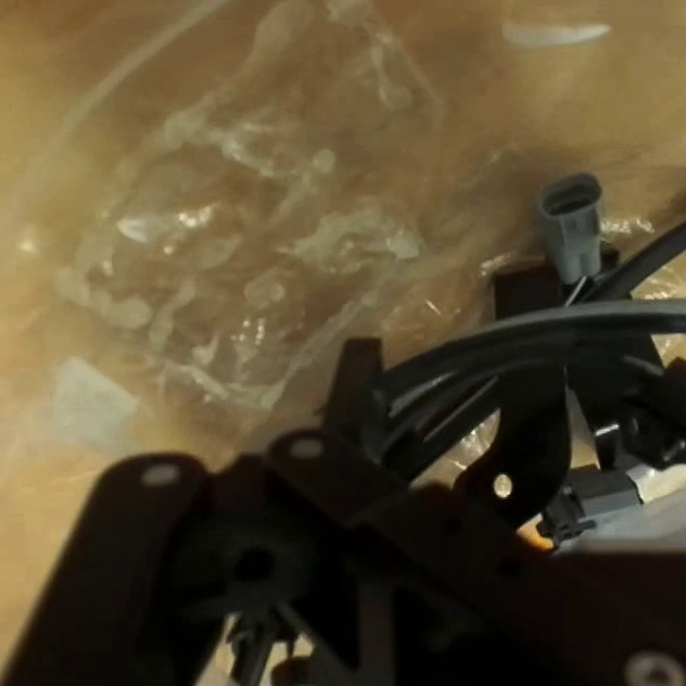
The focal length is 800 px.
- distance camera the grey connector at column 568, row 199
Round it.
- Depth: 22 centimeters.
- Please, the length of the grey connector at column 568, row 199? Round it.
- I make the grey connector at column 568, row 199 about 3 centimeters.
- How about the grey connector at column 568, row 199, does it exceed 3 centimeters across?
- No.
